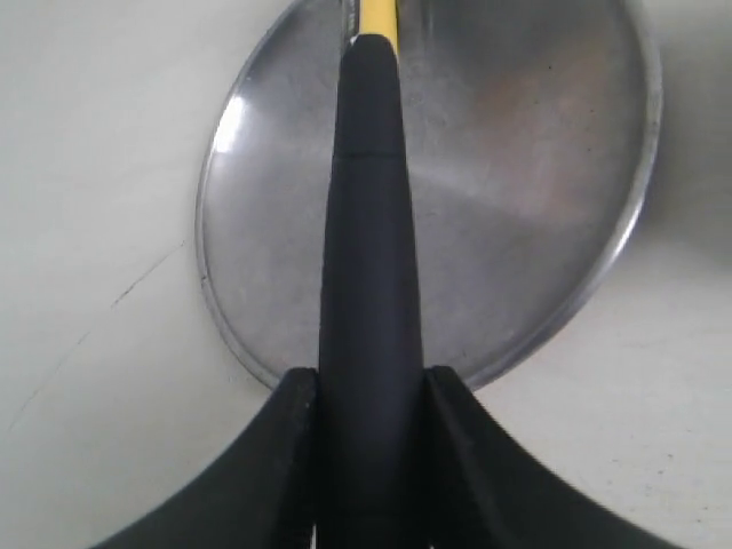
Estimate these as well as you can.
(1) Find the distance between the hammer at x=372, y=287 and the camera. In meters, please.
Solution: 0.108 m, roughly.
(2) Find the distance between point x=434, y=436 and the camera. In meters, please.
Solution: 0.098 m, roughly.
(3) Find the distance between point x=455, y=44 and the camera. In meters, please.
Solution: 0.213 m, roughly.
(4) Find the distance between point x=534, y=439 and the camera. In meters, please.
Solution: 0.175 m, roughly.
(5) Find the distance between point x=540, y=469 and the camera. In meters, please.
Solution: 0.079 m, roughly.
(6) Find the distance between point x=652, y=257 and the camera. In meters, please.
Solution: 0.168 m, roughly.
